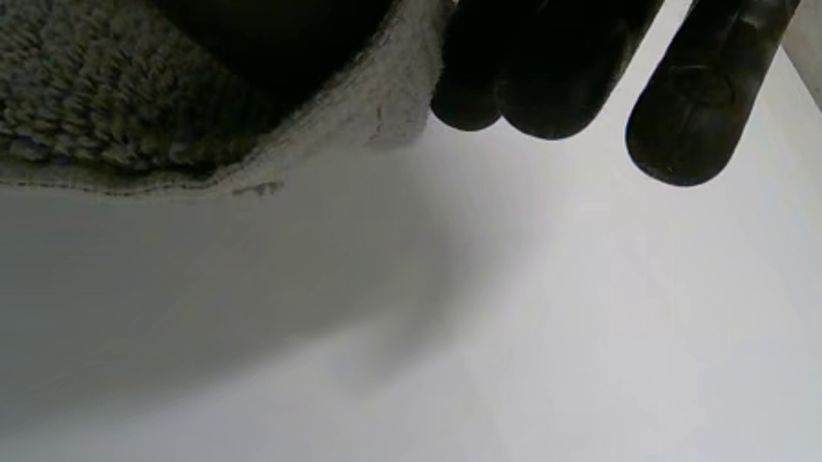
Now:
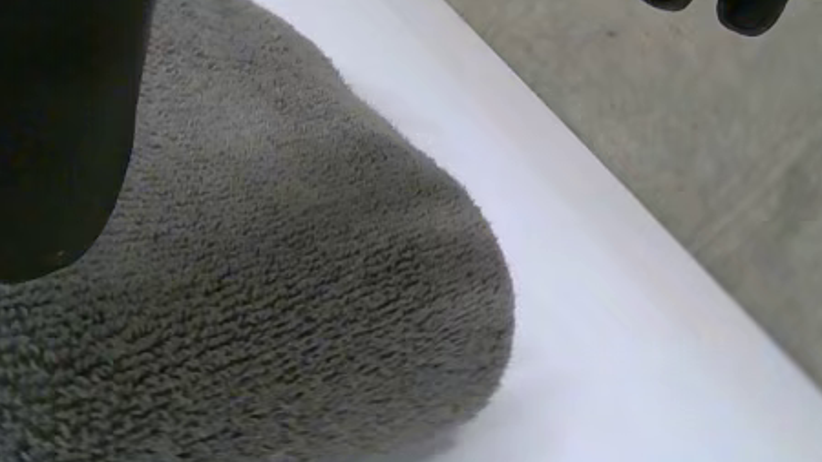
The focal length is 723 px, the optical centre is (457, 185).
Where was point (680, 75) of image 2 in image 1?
out of view
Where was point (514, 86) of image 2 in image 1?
out of view
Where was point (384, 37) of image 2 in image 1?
out of view
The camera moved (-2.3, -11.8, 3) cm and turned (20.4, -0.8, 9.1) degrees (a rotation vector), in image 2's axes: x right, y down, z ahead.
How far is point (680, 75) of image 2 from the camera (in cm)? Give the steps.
In image 1: out of view, so can't triangulate
Depth by eye ≈ 68.3 cm
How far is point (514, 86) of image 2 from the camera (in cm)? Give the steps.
In image 1: out of view, so can't triangulate
Depth by eye ≈ 74.8 cm
